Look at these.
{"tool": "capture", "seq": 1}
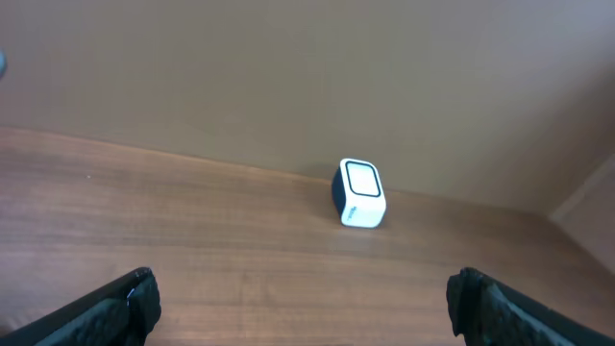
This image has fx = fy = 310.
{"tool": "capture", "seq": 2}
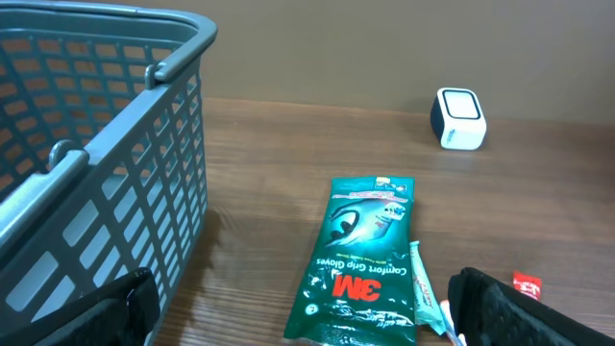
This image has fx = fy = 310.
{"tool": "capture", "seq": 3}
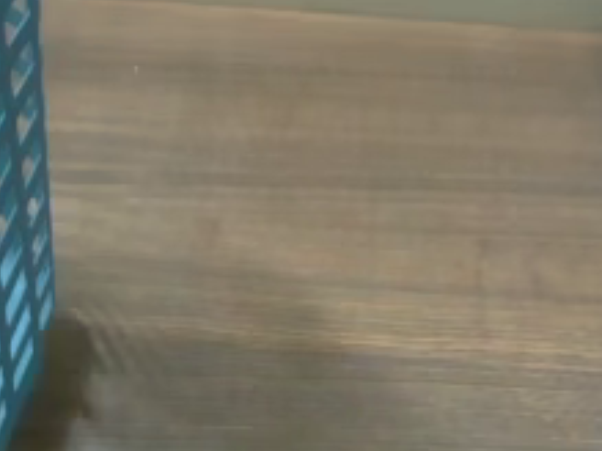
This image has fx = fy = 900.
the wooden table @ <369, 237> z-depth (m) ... 0.556
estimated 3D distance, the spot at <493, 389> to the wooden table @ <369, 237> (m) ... 0.131
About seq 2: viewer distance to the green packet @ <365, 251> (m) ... 0.409
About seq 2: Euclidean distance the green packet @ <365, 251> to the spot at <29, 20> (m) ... 0.469
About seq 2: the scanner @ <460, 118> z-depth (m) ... 0.639
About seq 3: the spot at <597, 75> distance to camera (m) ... 0.706
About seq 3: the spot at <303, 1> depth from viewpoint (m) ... 0.767
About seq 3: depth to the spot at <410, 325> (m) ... 0.503
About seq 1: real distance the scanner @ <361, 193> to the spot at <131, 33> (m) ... 0.488
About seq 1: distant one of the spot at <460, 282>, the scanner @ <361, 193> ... scanner @ <361, 193>
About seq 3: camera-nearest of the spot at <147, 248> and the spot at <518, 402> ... spot at <518, 402>
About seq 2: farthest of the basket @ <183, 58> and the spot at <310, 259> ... spot at <310, 259>
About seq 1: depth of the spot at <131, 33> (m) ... 0.511
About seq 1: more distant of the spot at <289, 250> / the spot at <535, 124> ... spot at <535, 124>
